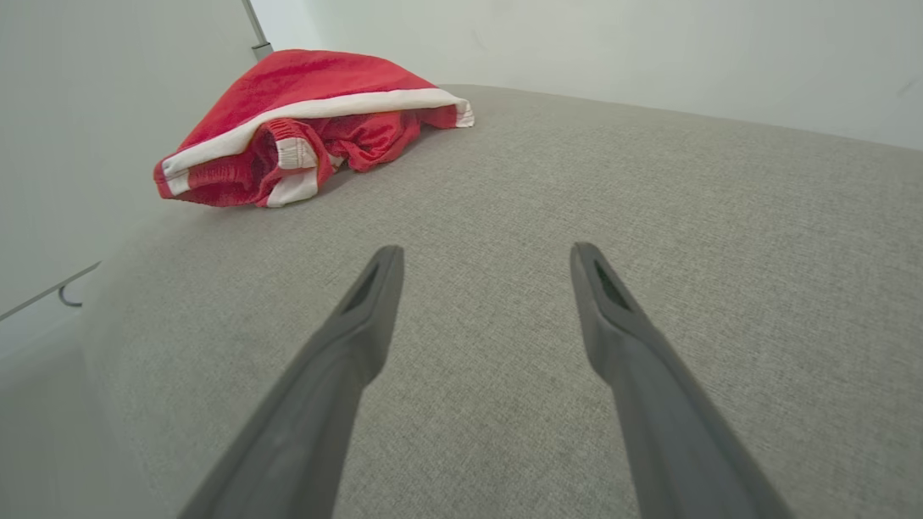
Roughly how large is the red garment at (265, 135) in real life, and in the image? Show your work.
True span ≈ 23.4 cm
Edges: (157, 184), (409, 72)
Span in pixels = √((409 − 157)² + (184 − 72)²) = 276 px
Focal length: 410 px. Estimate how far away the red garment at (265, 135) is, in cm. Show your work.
Depth = focal length × true span / span in pixels = 410 × 23.4 / 276 = 34.8 cm
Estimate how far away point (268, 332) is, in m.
0.250
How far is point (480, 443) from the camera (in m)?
0.173
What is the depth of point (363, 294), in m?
0.092
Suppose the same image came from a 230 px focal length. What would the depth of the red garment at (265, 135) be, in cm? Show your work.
Depth = focal length × true span / span in pixels = 230 × 23.4 / 276 = 19.5 cm
